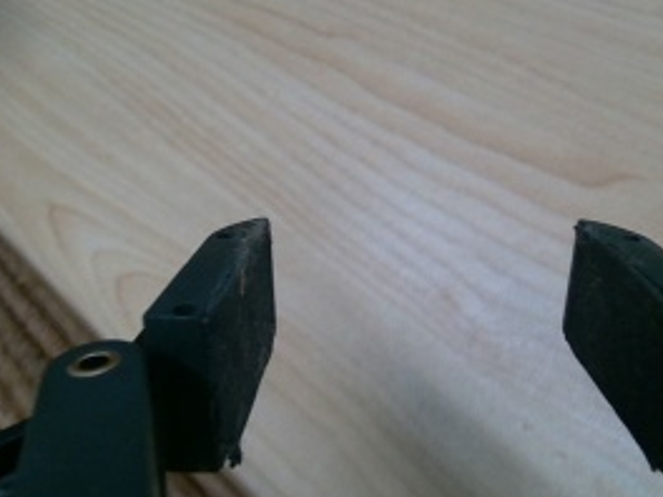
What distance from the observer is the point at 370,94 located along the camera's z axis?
0.209 metres

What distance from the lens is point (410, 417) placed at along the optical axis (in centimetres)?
13.9

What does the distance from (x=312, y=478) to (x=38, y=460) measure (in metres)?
0.091

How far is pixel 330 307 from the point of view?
0.526 feet

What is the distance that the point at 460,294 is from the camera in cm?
15.5

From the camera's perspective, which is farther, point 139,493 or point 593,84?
point 593,84

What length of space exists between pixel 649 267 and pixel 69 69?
25.1cm

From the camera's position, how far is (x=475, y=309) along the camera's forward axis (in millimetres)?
152

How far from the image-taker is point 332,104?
0.686 ft

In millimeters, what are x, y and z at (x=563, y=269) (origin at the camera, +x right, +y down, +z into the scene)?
(68, 6, 154)

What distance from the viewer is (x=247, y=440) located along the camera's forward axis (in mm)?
143

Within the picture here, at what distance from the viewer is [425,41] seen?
8.72 inches

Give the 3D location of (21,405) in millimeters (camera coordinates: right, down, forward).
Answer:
(-85, 43, 157)

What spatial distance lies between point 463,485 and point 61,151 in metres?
0.188

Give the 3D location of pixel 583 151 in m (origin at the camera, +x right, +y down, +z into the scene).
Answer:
(0.085, -0.033, 0.177)

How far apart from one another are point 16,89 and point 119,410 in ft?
0.769

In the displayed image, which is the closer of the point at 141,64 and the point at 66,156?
the point at 66,156

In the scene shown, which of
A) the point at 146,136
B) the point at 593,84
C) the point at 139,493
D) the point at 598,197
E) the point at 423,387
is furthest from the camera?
the point at 146,136

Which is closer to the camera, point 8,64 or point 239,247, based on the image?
point 239,247

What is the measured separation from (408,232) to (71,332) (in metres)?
0.106

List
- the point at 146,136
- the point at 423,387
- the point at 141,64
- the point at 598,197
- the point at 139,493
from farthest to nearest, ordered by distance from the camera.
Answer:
the point at 141,64 > the point at 146,136 > the point at 598,197 > the point at 423,387 > the point at 139,493

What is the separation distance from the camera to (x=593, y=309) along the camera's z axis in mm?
91

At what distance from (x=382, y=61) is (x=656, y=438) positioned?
18.0 cm
